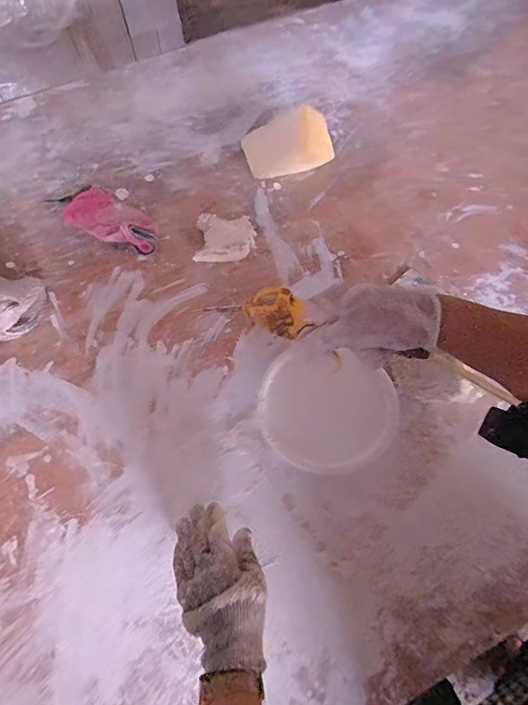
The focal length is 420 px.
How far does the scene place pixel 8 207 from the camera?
0.77 metres

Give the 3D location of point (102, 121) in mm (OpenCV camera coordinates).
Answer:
(-334, -477, 862)

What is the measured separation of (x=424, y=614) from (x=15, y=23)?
6.656 feet

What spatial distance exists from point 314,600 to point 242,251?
0.51 meters

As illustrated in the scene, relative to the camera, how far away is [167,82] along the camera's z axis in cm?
91.8

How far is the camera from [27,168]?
2.671 ft

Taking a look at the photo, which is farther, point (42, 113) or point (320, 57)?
point (320, 57)

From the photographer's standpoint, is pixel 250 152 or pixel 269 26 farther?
pixel 269 26

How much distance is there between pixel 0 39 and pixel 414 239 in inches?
65.35

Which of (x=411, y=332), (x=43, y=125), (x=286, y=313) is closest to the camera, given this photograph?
(x=411, y=332)

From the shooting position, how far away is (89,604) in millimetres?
480

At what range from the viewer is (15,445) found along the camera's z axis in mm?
574

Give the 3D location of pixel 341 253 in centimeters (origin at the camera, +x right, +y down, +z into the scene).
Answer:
(13.0, -16.7, 70.3)

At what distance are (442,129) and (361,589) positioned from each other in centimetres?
82.3

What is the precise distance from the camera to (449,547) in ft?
1.65

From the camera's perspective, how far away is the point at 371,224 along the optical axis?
71.9cm

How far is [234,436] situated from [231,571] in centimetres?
17.8

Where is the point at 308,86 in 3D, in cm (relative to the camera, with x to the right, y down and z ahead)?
(10.1, -59.6, 93.4)

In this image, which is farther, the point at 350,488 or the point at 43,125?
the point at 43,125

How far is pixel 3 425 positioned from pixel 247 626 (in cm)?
42.7

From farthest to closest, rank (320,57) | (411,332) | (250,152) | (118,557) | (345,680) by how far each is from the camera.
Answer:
(320,57) > (250,152) > (118,557) > (345,680) > (411,332)

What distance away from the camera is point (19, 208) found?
774 mm

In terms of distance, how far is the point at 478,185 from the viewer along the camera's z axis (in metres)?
0.76
